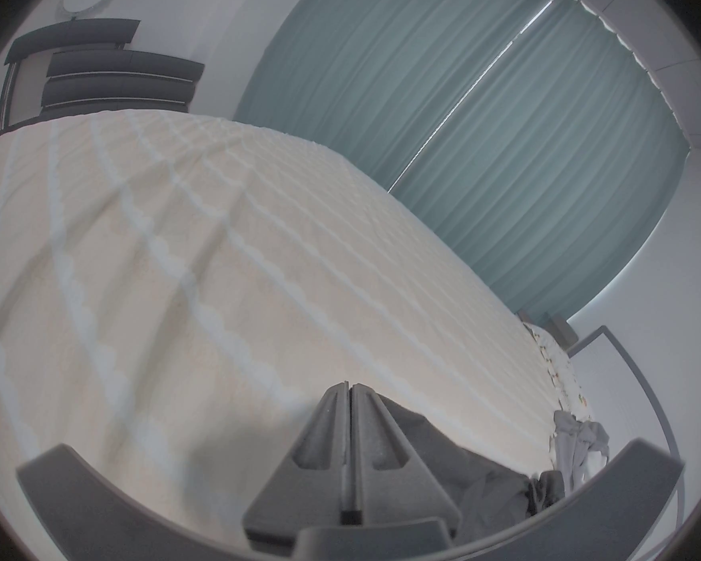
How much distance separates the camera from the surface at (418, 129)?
Roughly 111.9 cm
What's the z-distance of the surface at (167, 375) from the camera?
Roughly 8.8 cm
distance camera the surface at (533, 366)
Roughly 59.7 cm
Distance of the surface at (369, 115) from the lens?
Roughly 118.5 cm
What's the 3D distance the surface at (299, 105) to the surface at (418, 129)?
Roughly 94.5 cm
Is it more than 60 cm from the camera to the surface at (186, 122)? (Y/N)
N
